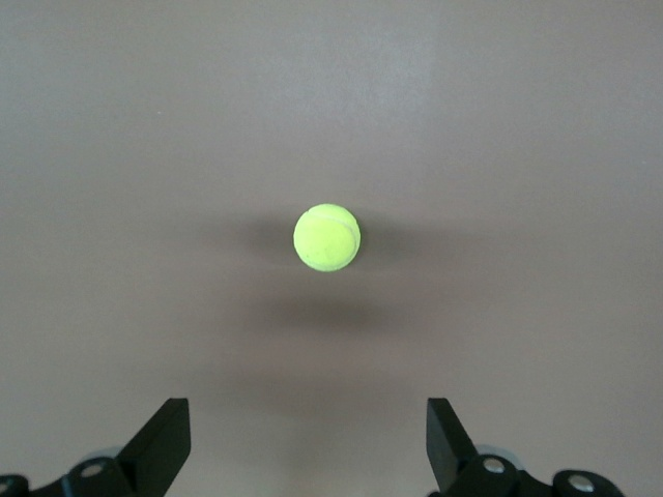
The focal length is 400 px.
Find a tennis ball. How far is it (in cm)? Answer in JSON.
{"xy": [325, 237], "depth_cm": 37.4}
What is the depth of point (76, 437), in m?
0.503
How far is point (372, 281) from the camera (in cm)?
43.8
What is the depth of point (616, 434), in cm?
47.3
